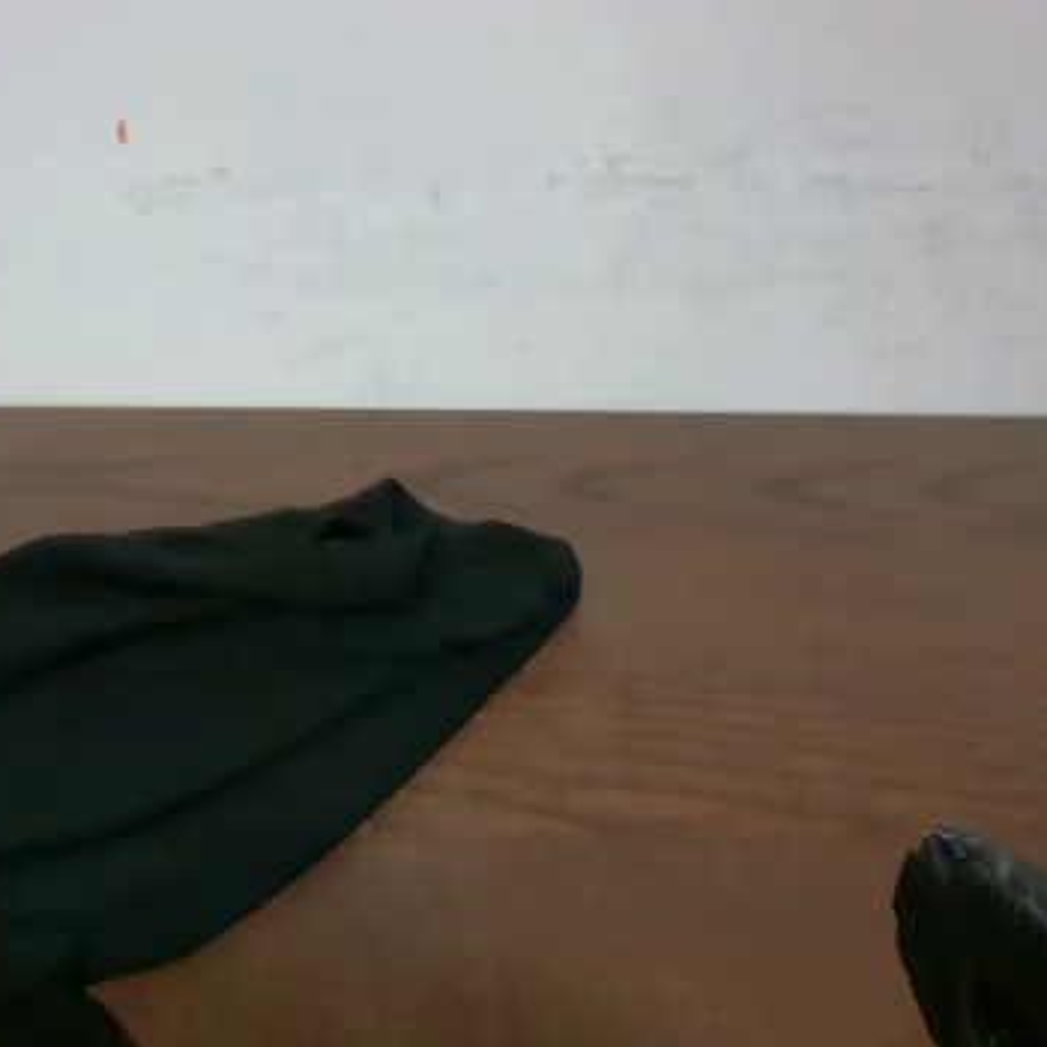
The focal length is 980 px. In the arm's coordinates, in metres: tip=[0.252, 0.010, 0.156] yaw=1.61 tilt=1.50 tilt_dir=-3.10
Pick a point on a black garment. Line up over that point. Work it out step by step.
Black garment: at (157, 701)
Where the gripper would land: below the image
Error right in the image ≈ -0.102 m
Error up in the image ≈ 0.213 m
Image right, in the arm's axes = (cos(yaw), sin(yaw)) = (cos(1.61), sin(1.61)) = (-0.039, 0.999)
Image up, in the arm's axes = (-sin(yaw), cos(yaw)) = (-0.999, -0.039)
Move = error right × image right + error up × image up = -0.102 × (-0.039, 0.999) + 0.213 × (-0.999, -0.039) = (-0.209, -0.110) m
Goal = tip + move = (0.252, 0.010) + (-0.209, -0.110) = (0.043, -0.100) m
Distance to move = √((-0.209)² + (-0.110)²) = 0.236 m
Already lined up (within 0.02 m)? 0.236 ≥ 0.02, so no
